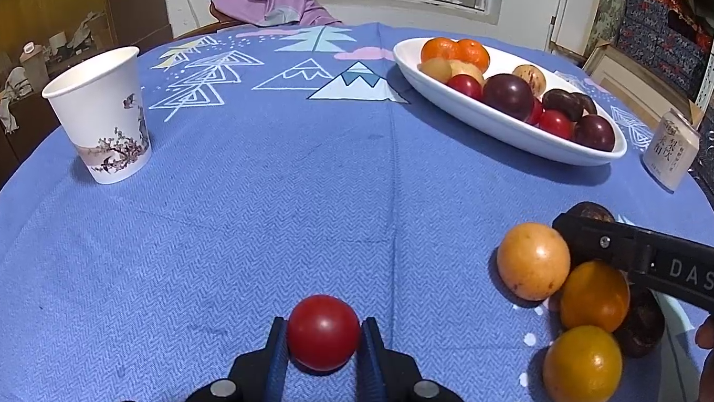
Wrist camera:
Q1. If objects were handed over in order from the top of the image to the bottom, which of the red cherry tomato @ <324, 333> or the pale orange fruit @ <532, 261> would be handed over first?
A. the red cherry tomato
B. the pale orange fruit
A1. B.

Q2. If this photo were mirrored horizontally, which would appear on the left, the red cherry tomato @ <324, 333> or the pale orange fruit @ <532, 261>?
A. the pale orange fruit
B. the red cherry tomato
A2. A.

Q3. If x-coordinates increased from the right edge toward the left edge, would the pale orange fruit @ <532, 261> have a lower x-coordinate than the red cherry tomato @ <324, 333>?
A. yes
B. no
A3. A.

